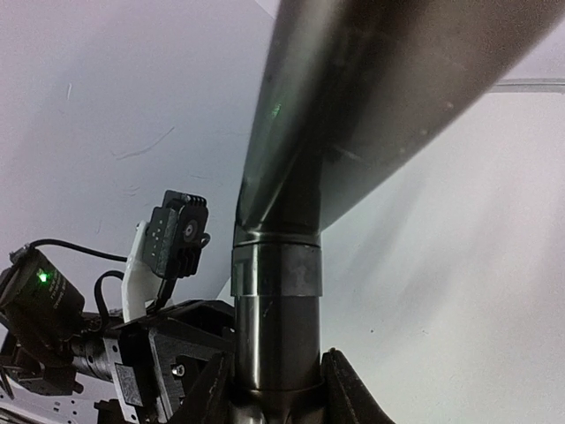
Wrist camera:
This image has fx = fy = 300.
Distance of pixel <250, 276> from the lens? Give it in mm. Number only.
83
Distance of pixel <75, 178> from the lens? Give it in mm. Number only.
447
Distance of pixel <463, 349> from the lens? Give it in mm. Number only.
225
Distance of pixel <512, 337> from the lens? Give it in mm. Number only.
195
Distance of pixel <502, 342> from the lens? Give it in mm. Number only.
200
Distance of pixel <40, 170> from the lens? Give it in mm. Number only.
411
